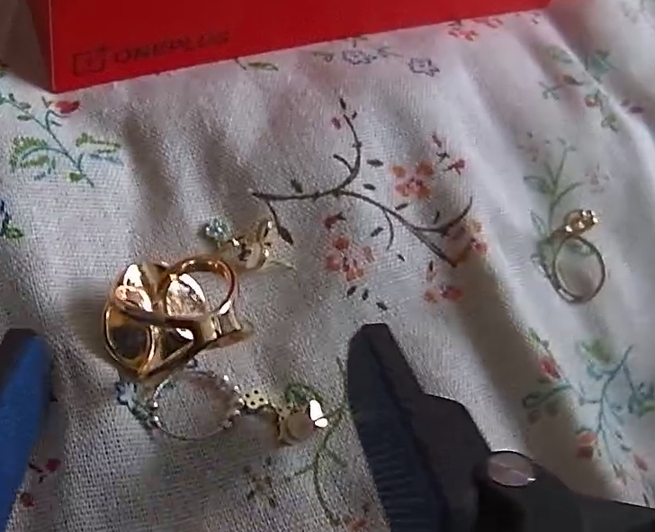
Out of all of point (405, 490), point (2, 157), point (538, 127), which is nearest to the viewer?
point (405, 490)

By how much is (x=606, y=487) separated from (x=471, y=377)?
4.2cm

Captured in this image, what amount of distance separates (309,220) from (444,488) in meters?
0.079

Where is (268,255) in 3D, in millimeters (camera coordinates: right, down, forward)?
(-13, -2, 143)

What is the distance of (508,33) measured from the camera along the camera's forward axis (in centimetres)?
20.5

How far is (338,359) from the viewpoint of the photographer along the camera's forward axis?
137 mm

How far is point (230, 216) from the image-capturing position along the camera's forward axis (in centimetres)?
14.4

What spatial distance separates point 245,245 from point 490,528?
83 mm

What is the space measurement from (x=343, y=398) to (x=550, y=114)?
110 millimetres

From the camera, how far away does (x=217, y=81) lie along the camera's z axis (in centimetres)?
16.0

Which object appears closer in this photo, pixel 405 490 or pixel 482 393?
pixel 405 490

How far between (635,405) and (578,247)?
0.045 metres

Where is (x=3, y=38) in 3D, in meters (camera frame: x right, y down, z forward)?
(-0.081, -0.057, 0.145)

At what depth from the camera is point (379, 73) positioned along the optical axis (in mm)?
175

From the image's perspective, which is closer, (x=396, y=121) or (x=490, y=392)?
(x=490, y=392)

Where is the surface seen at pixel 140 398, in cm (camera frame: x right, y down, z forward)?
(-3.4, 2.6, 12.0)

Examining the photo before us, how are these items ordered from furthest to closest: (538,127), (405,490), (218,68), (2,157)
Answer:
(538,127) → (218,68) → (2,157) → (405,490)

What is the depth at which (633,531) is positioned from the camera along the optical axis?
0.256 feet

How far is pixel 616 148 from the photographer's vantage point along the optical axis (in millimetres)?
190

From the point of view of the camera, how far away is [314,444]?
0.127m

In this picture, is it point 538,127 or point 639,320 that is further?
point 538,127

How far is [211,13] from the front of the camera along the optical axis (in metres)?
0.149
